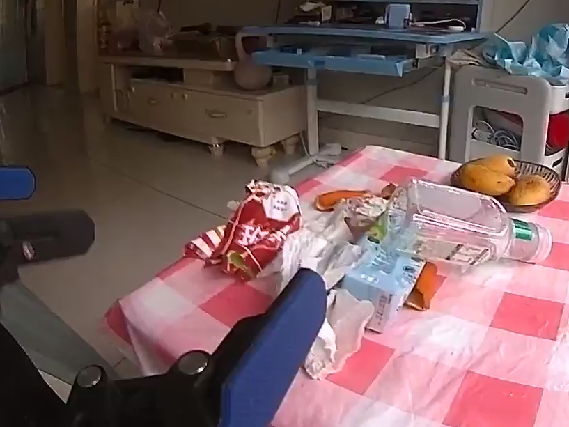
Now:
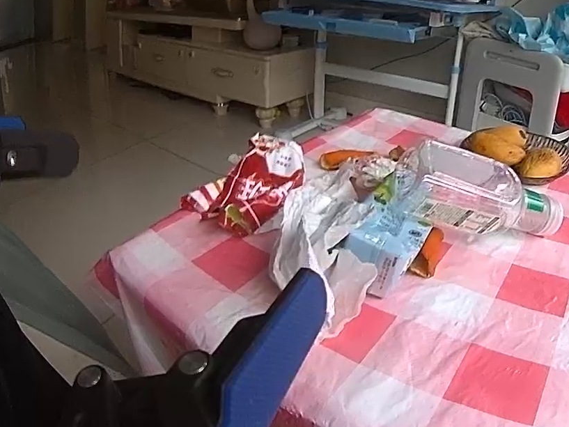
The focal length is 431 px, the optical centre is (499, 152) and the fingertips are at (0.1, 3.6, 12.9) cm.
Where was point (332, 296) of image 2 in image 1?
[333, 334]
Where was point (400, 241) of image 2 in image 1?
[394, 278]
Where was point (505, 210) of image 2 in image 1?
[494, 241]
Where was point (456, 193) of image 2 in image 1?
[445, 230]
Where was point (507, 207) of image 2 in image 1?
[495, 239]
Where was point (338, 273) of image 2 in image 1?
[338, 311]
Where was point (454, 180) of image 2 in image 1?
[442, 217]
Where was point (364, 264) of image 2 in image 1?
[361, 302]
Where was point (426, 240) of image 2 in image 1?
[420, 275]
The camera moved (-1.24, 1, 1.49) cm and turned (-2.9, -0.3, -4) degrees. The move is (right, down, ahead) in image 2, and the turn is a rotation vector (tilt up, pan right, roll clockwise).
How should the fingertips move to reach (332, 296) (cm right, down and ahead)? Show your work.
Same point in image 1: (333, 334)
Lens distortion: too large to triangulate
Estimated depth ≈ 25.9 cm
Right of the camera ≈ -11.1 cm
Down from the camera ≈ 9.6 cm
From the fingertips = (right, down, depth) - fingertips = (-11.1, 9.6, 25.9) - (0.1, 3.6, 12.9) = (-11.2, 6.0, 13.0) cm
Would closing now pinch that exact spot? no
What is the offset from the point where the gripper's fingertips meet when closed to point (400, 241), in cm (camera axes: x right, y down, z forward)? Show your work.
Same point in image 1: (394, 278)
Lens distortion: too large to triangulate
Estimated depth ≈ 30.3 cm
Right of the camera ≈ -7.3 cm
Down from the camera ≈ 6.5 cm
From the fingertips = (right, down, depth) - fingertips = (-7.3, 6.5, 30.3) - (0.1, 3.6, 12.9) = (-7.4, 2.9, 17.4) cm
Would closing now pinch that exact spot? no
